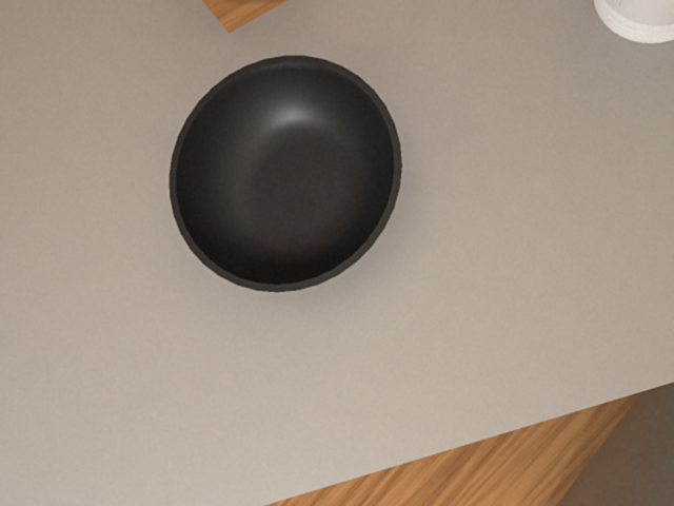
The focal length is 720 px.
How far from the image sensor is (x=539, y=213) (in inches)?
11.23

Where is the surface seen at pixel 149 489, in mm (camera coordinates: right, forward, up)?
(-80, 305, -100)

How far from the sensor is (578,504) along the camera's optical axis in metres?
0.62

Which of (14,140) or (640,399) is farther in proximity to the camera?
(640,399)

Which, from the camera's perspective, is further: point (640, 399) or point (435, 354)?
point (640, 399)

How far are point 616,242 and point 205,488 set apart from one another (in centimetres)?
19.2

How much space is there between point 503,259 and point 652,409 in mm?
405

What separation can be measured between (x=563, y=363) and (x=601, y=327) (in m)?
0.02

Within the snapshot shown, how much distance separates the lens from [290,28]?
32.3 centimetres

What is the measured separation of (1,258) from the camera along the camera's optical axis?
340mm

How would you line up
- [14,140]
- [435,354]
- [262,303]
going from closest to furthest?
[435,354] < [262,303] < [14,140]

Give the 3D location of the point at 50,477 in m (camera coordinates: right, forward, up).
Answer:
(-0.126, 0.316, -0.098)

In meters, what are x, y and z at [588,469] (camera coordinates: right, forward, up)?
(0.240, 0.690, -0.207)

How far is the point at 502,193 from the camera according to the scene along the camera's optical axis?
0.29 meters

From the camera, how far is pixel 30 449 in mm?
321

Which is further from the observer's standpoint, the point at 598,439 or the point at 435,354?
the point at 598,439

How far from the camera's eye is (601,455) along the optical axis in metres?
0.67

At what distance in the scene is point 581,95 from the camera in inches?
11.36

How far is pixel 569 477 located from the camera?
0.72m

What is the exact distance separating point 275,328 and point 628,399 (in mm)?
533

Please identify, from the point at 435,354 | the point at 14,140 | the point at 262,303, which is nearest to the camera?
the point at 435,354

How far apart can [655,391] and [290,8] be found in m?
0.51

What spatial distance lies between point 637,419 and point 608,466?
5.5 cm
